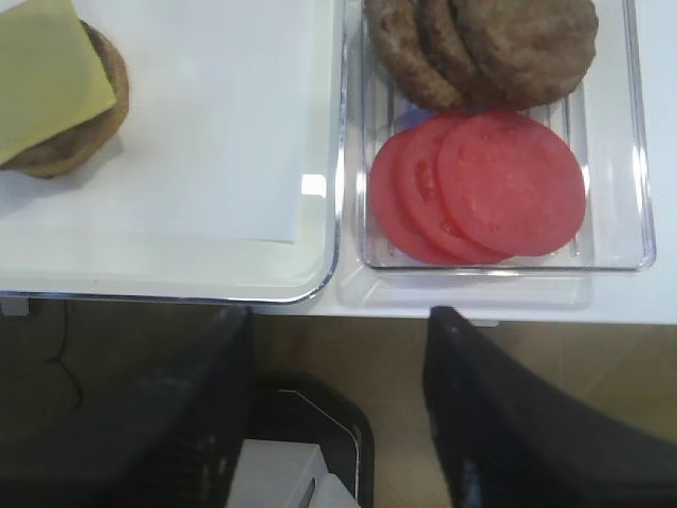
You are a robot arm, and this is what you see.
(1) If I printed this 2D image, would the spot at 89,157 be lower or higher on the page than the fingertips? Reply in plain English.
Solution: In the 2D image, the spot at 89,157 appears higher than the fingertips.
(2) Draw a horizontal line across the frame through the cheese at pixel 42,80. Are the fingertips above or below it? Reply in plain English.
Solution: In the frame, the fingertips are below the cheese at pixel 42,80.
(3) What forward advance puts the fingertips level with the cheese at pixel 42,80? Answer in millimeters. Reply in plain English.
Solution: Along the gripper's pointing direction, the cheese at pixel 42,80 lies ahead of the fingertips by 180 millimeters.
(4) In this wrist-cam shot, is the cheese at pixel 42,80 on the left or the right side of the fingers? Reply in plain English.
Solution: The lateral correction needed for the cheese at pixel 42,80 is to the left.
